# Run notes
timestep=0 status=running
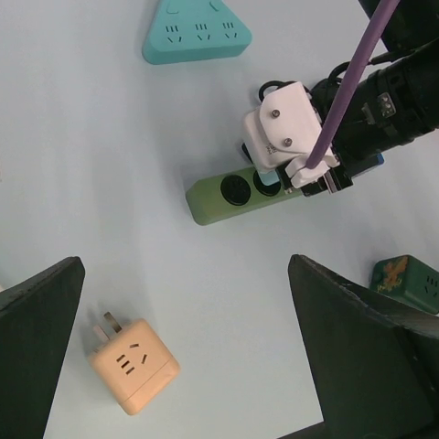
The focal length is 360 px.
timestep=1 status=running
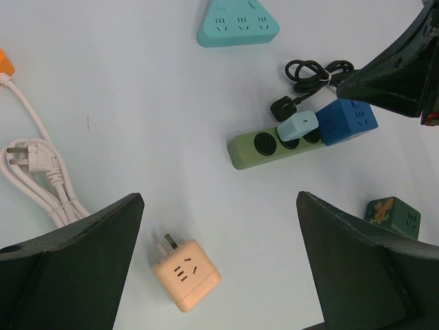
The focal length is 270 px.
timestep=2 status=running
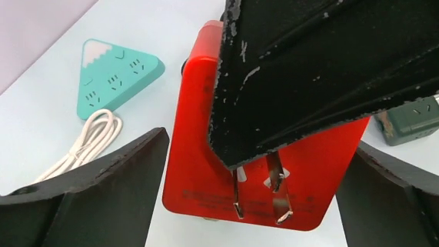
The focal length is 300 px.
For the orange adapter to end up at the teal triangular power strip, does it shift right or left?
left

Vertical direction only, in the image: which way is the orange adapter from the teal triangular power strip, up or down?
down

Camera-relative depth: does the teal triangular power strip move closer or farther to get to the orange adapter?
closer

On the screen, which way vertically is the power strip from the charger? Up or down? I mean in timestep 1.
up

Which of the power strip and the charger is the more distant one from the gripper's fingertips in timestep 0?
the power strip

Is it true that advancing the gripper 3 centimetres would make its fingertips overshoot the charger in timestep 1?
yes

